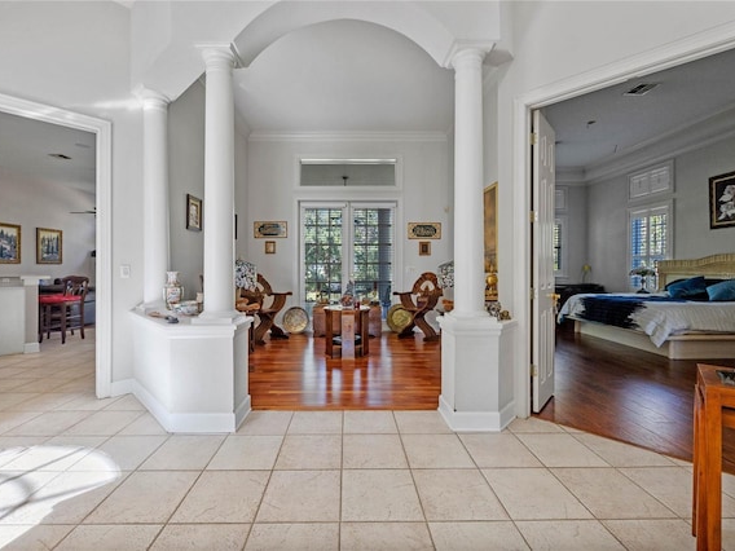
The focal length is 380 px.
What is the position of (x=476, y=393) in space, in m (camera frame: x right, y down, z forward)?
(0.75, 0.82, 2.71)

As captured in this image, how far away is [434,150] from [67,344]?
6204 mm

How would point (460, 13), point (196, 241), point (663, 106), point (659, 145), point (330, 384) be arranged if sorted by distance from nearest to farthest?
point (460, 13) < point (330, 384) < point (196, 241) < point (663, 106) < point (659, 145)

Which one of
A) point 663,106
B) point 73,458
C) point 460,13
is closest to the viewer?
point 73,458

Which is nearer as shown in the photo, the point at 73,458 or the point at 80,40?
the point at 73,458

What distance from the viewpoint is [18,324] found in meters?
4.72

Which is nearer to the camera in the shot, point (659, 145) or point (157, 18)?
point (157, 18)

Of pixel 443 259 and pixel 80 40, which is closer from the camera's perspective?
pixel 80 40

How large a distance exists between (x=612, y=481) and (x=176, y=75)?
4046mm

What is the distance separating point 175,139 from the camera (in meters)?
3.74

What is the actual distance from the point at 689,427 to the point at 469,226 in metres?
2.09

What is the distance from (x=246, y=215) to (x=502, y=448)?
16.4 ft

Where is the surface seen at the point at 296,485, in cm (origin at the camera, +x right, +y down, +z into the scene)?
(-37, 109, 198)

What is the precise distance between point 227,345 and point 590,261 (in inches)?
326

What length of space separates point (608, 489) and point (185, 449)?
93.7 inches

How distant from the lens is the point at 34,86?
2.83m

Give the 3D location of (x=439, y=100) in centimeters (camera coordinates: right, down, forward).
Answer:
(91, -224, 497)

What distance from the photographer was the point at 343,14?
8.97 ft

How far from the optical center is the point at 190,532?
63.9 inches

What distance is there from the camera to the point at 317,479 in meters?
2.05

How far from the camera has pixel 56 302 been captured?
567 centimetres

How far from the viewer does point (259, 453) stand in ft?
7.58

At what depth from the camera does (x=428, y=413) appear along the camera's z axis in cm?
295
